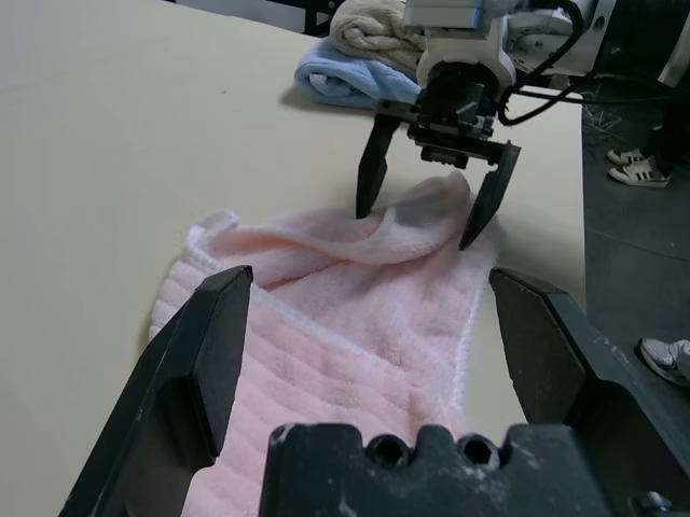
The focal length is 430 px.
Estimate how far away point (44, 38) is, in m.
0.593
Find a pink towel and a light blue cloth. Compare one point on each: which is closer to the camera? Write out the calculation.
Pink towel: at (362, 307), depth ≈ 26.6 cm
Light blue cloth: at (339, 80), depth ≈ 49.4 cm
Compare the depths: 26.6 < 49.4
Answer: pink towel
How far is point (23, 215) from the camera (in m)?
0.315
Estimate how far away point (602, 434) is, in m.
0.077
